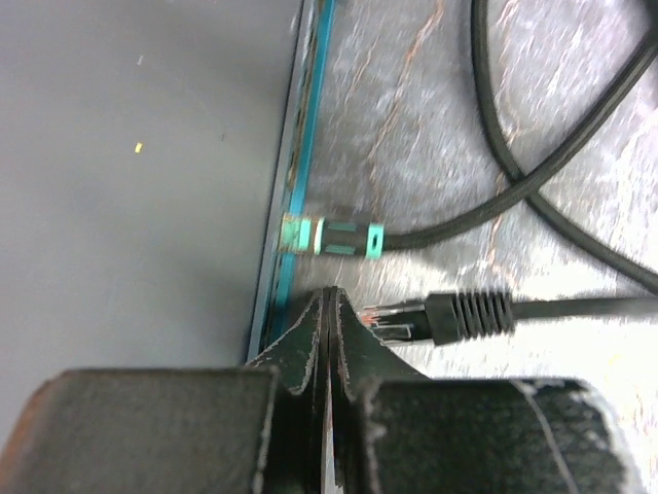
Depth reading at the point at (604, 328)? No need to be exact. Tell me briefly. Answer: Close to 152 millimeters.
What is the true 3D distance from the point at (604, 328) to the point at (598, 20)? No need to be exact. Tell me briefly. Answer: That's roughly 122 millimeters.
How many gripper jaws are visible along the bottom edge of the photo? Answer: Two jaws
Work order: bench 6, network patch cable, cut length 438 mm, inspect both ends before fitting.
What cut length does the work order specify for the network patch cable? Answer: 438 mm
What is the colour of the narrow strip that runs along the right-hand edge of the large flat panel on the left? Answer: The narrow strip is blue.
Please tell me the depth of the loose plug near (406, 318) as seen from the camera. No need to be exact. Tell me briefly. Answer: Maybe 151 millimeters.
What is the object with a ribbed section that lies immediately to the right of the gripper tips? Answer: A cable plug
